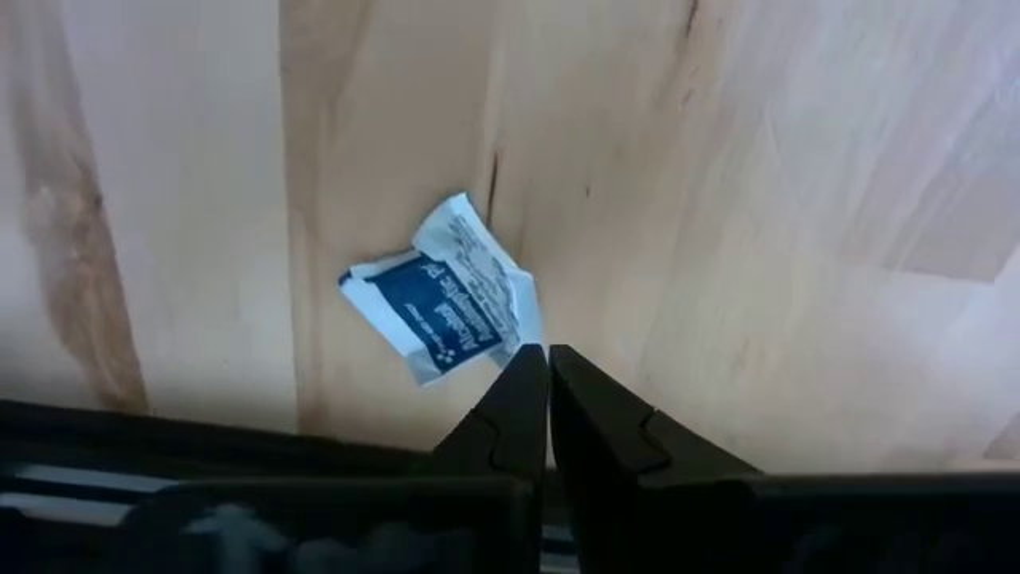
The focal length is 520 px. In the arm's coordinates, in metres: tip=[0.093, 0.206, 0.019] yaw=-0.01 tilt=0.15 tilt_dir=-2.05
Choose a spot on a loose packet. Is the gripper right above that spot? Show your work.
Loose packet: pixel (513, 316)
Spot straight below the gripper: (557, 304)
Offset right in the image ≈ -0.011 m
Offset up in the image ≈ 0.000 m
Image right, in the arm's axes = (cos(yaw), sin(yaw)) = (cos(-0.01), sin(-0.01)) = (1.000, -0.010)
Image up, in the arm's axes = (-sin(yaw), cos(yaw)) = (0.010, 1.000)
Move = offset right · image right + offset up · image up = -0.011 · (1.000, -0.010) + 0.000 · (0.010, 1.000) = (-0.011, 0.000) m
New position = tip + move = (0.093, 0.206) + (-0.011, 0.000) = (0.082, 0.206) m
Distance to move = √((-0.011)² + 0.000²) = 0.011 m
Lined up (within 0.02 m)? 0.011 < 0.02, so yes
